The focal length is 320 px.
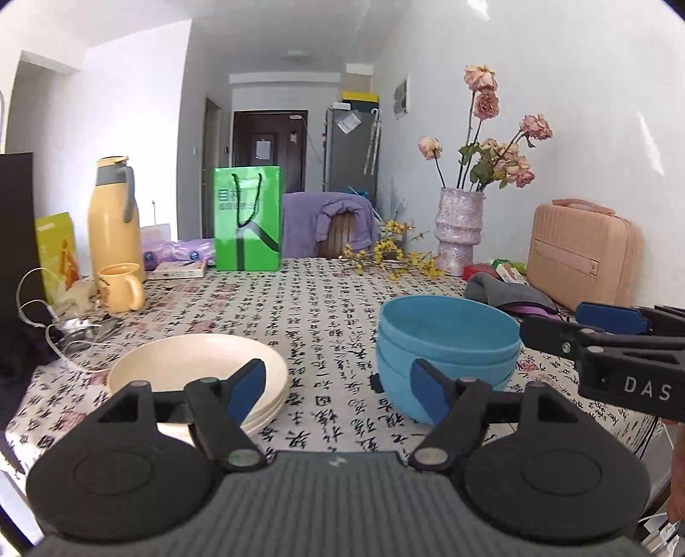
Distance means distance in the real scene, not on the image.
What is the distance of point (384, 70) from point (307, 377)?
3277 mm

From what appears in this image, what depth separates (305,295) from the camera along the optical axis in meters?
0.630

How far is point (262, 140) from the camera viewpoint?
4.465m

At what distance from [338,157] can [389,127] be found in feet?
2.169

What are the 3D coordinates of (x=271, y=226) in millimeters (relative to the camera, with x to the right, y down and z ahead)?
(-165, -143, 760)

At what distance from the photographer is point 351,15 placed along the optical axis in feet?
7.029

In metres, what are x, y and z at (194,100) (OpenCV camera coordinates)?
(-1.467, -1.877, 2.612)

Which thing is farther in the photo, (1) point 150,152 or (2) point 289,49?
(2) point 289,49

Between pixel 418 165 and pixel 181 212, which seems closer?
pixel 418 165

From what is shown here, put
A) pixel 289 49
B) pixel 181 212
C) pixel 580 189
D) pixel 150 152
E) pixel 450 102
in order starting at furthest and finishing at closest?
pixel 289 49 → pixel 181 212 → pixel 150 152 → pixel 450 102 → pixel 580 189

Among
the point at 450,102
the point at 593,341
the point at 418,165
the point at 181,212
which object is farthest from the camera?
the point at 181,212

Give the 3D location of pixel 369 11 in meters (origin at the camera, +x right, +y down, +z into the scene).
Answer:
(0.258, -2.327, 1.964)

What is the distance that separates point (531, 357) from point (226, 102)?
15.751ft

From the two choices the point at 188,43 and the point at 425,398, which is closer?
the point at 425,398

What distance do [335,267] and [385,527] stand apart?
31.92 inches

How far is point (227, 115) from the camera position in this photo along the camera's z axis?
401.9 centimetres

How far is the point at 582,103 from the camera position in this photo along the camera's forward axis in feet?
1.908

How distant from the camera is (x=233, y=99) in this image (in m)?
4.093

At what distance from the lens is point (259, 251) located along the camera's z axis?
2.536 feet

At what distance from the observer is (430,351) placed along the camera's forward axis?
236mm

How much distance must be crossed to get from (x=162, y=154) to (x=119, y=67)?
3.805 feet

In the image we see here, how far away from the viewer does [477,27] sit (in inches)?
39.96

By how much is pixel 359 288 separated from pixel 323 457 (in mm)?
627
